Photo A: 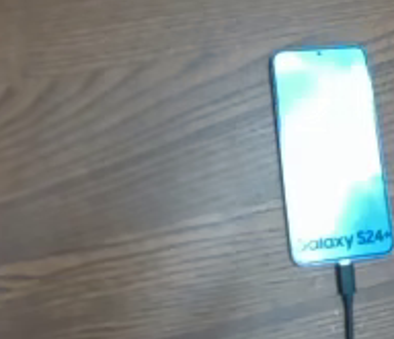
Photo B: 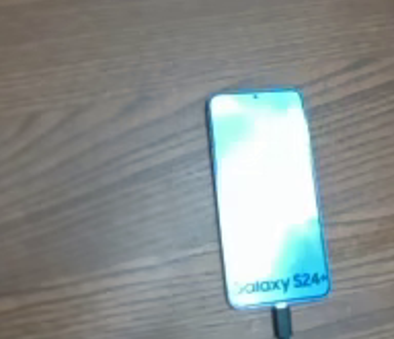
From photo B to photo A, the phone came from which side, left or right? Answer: Left.
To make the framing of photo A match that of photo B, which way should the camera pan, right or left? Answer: Right.
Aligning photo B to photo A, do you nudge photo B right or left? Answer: Right.
